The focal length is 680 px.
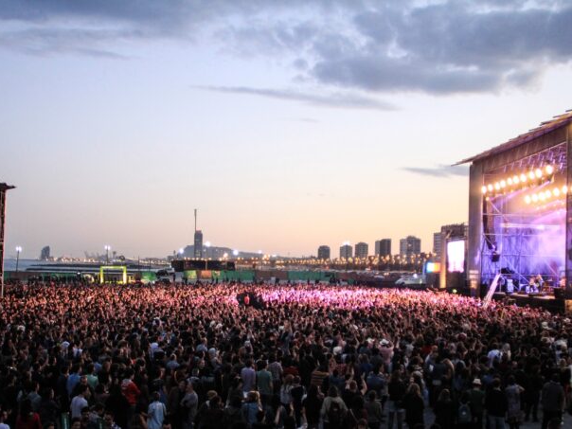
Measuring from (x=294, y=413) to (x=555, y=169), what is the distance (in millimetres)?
26434

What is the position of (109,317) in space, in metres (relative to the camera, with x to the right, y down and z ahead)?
(-5.84, 3.41, 22.55)

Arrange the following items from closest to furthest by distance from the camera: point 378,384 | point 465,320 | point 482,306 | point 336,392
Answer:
point 336,392 → point 378,384 → point 465,320 → point 482,306

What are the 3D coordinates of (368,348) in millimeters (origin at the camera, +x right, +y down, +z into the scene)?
(1759, 2855, 14489)

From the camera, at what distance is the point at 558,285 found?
4095 cm

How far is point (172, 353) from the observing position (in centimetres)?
1292

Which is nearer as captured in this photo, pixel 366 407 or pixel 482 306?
pixel 366 407

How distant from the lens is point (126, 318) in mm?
22704

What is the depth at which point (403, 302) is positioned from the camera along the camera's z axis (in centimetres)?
3211

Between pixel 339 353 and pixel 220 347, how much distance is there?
282 cm

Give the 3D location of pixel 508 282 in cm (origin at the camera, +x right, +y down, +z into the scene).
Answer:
(1312, 403, 4035)

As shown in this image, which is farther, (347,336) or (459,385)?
(347,336)

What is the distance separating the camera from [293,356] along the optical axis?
13258 millimetres

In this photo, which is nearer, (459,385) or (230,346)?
(459,385)

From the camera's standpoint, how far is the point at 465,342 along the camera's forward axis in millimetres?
15777

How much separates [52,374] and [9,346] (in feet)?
11.2

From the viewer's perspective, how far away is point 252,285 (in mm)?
46744

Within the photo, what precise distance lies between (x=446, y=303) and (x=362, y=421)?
83.3 ft

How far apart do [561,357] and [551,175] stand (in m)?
19.9

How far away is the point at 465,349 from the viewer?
1435 cm

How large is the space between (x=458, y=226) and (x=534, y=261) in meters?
8.93

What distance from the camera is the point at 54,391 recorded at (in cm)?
1118

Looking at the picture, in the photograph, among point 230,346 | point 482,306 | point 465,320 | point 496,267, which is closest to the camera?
point 230,346
